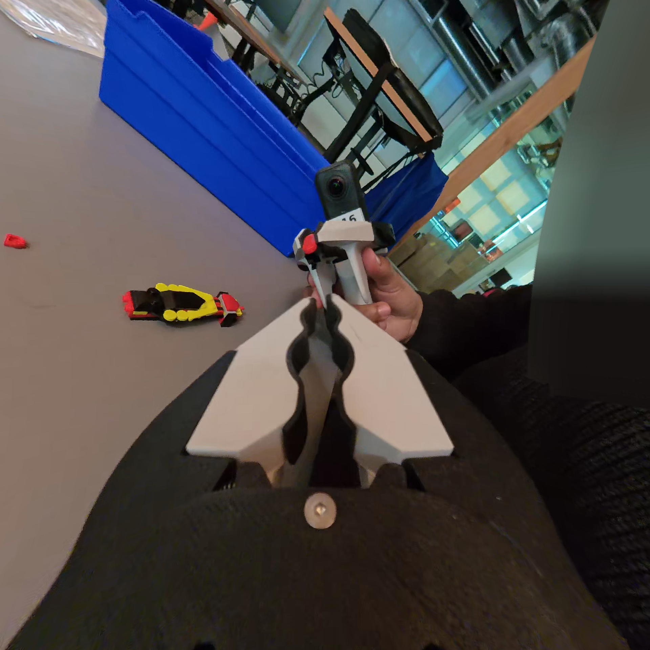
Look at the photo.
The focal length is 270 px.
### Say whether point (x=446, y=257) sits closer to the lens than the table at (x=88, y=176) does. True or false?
False

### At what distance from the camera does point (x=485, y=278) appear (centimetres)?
355.7 cm

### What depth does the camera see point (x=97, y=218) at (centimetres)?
20.9 cm

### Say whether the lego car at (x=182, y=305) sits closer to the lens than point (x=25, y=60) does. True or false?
True

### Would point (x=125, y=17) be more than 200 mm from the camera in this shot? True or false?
True

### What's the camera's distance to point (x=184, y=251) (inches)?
10.0 in

